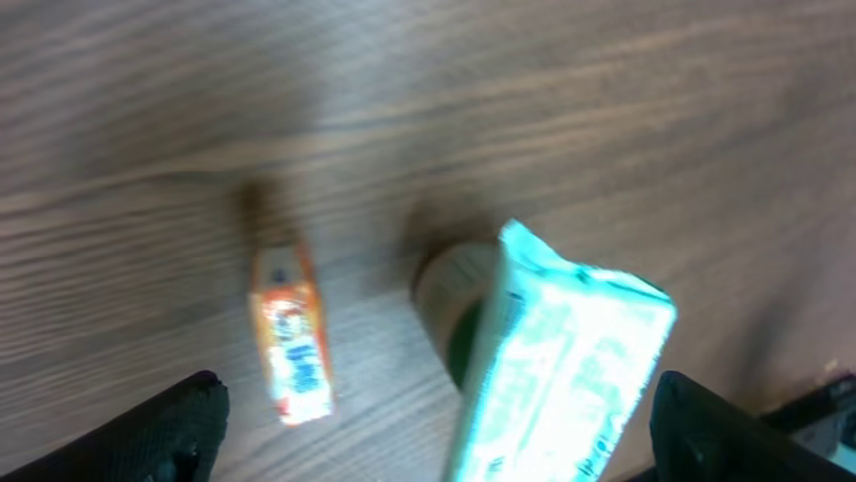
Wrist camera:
<question>Could you tell me how long the orange packet at pixel column 286, row 307 is in the real world? (Unit: centimetres) Roughly is fine.</question>
<answer>9</answer>
<question>Quick check: the orange packet at pixel column 286, row 307 wider than 4 centimetres?</question>
<answer>no</answer>
<question>Distance from the green packet at pixel column 549, row 327 to the orange packet at pixel column 286, row 307? (Unit: centimetres) Roughly is fine.</question>
<answer>11</answer>
